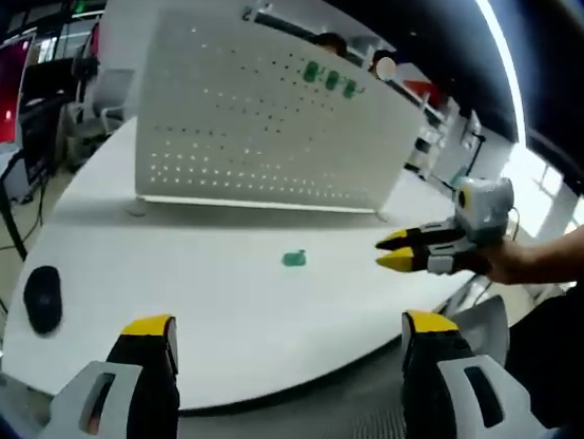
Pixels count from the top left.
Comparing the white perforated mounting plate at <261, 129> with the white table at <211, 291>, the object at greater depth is the white perforated mounting plate.
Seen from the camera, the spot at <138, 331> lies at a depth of 7.3 centimeters.
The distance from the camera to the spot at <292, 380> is 21.8 centimeters.
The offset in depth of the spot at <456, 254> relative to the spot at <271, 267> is -16.2 centimeters.
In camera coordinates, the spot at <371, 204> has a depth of 69.2 centimeters.
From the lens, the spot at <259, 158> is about 44.3 centimeters away.
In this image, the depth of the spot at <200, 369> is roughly 19.3 centimeters.
